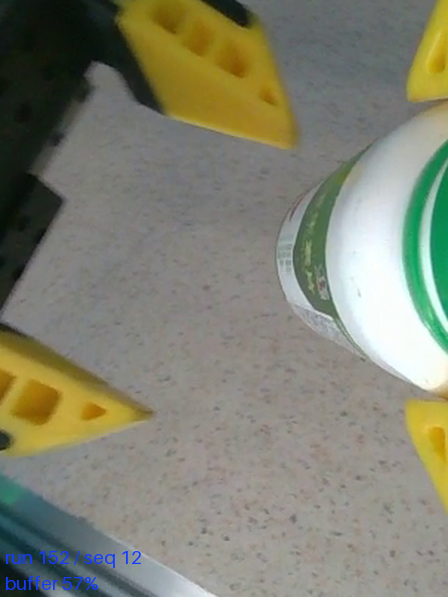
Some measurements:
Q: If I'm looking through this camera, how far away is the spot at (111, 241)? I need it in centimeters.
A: roughly 50.3 centimeters
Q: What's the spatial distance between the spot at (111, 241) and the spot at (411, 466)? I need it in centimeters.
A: roughly 29.8 centimeters
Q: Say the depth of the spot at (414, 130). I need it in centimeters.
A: roughly 8.4 centimeters
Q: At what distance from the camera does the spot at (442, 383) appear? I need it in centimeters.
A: roughly 8.3 centimeters
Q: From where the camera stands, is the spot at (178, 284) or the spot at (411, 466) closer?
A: the spot at (411, 466)
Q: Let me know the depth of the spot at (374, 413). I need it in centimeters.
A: roughly 37.3 centimeters
